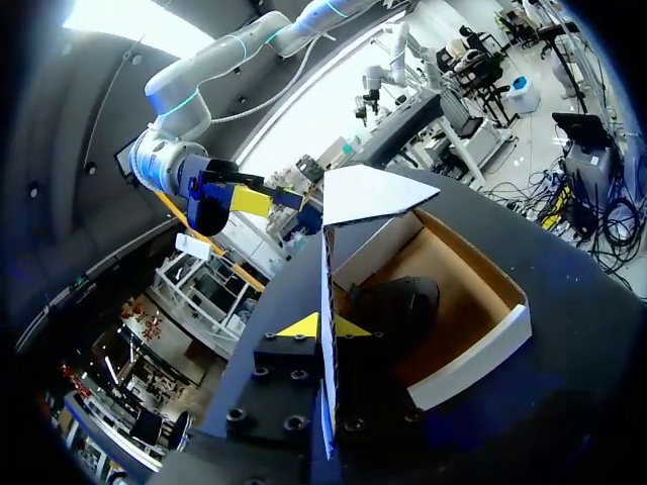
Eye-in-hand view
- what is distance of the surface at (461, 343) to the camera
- About 10.9 cm
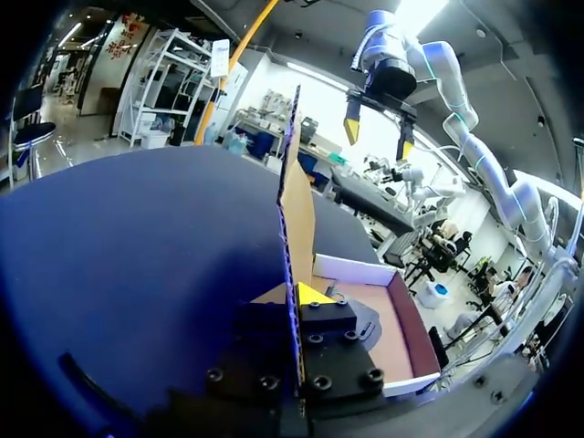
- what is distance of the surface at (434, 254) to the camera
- About 229.5 cm
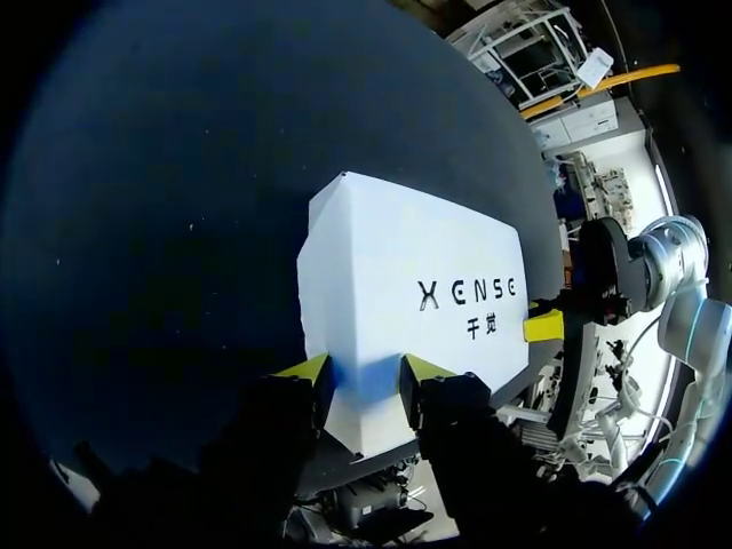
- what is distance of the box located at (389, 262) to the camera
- About 11.7 cm
